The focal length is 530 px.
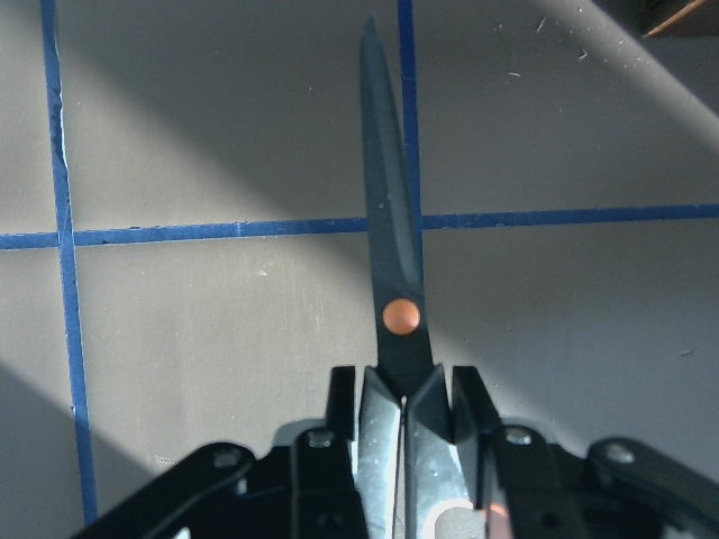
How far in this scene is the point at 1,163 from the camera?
349 millimetres

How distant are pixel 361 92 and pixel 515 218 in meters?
0.236

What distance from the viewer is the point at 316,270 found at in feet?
1.181

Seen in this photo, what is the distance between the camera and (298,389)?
14.37 inches

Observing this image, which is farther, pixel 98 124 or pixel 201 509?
pixel 98 124

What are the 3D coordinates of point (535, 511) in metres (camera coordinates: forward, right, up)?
(0.079, 0.025, -0.037)

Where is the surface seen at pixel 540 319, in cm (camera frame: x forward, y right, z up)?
(36.7, 12.1, -3.6)

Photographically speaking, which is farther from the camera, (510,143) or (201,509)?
(510,143)

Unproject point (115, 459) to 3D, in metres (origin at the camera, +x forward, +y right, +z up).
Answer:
(0.365, -0.176, -0.134)

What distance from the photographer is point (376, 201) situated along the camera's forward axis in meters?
0.143

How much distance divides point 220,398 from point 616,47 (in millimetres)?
363

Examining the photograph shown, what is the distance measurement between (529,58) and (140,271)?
0.985 feet

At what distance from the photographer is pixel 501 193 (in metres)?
0.361

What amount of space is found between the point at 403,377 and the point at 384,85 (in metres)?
0.082

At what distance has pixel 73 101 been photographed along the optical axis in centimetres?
34.7

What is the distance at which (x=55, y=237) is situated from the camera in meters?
0.353

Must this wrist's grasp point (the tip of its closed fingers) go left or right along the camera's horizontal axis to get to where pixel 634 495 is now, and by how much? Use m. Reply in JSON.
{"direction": "right", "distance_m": 0.037}

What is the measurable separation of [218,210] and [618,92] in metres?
0.284

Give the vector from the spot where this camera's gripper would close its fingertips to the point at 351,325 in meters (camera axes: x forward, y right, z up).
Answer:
(0.204, -0.023, -0.001)

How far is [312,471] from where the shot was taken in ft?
0.325

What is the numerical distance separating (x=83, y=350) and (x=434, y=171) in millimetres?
269

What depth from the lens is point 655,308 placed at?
37.0 centimetres

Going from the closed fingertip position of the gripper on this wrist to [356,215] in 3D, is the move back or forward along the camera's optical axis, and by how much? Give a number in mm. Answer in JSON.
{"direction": "forward", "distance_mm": 199}

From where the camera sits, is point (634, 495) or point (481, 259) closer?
point (634, 495)

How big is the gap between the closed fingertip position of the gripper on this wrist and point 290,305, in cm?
21.2
